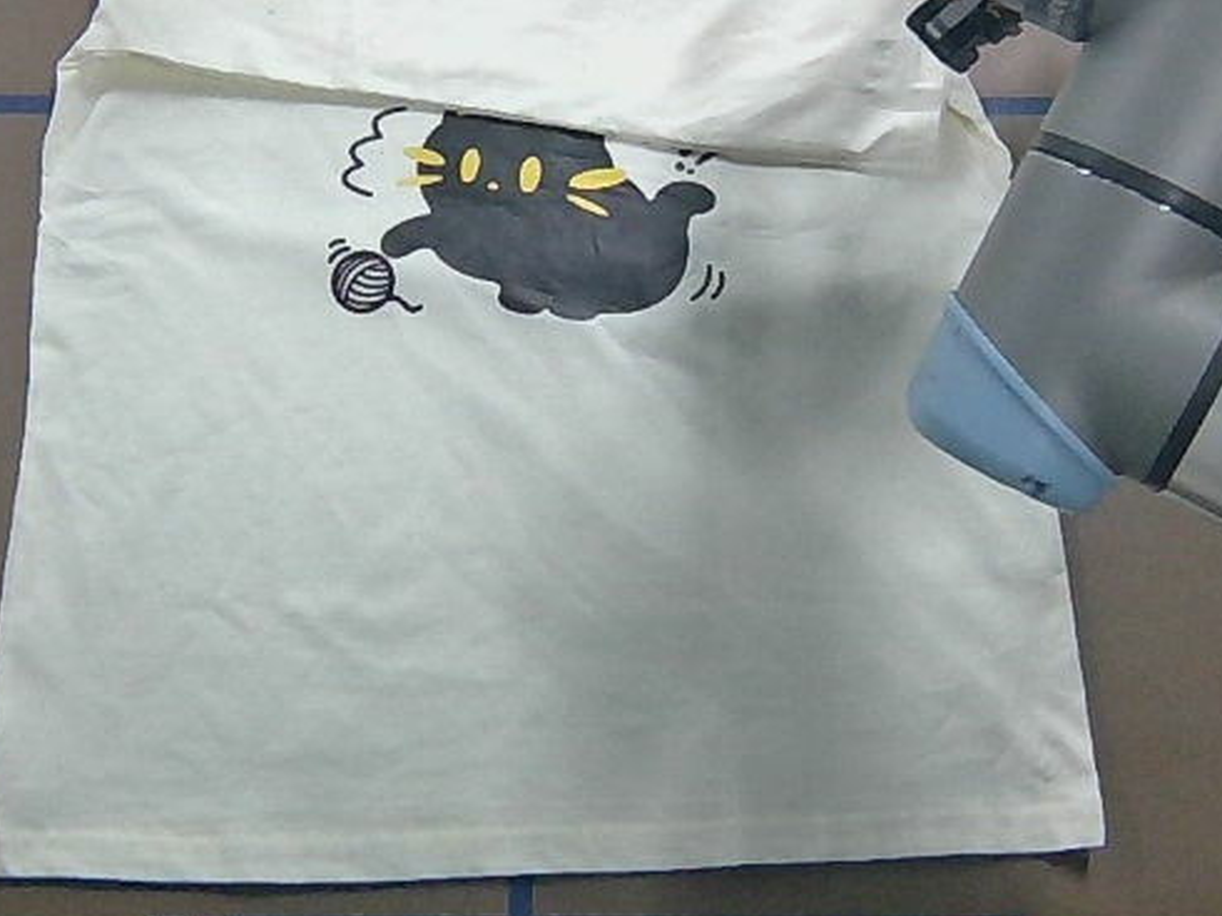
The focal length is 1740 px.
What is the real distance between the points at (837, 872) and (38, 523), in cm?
39.9
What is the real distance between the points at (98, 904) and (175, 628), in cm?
12.3
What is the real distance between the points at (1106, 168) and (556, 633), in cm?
35.5
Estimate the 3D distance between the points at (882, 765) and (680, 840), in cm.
9.7
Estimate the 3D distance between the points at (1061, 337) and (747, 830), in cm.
31.1
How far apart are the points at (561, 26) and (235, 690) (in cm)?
37.3
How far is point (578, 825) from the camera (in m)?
0.767
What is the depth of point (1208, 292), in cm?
56.0
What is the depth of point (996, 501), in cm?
82.0
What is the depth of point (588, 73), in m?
0.899
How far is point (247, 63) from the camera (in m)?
0.894
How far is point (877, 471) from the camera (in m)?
0.828
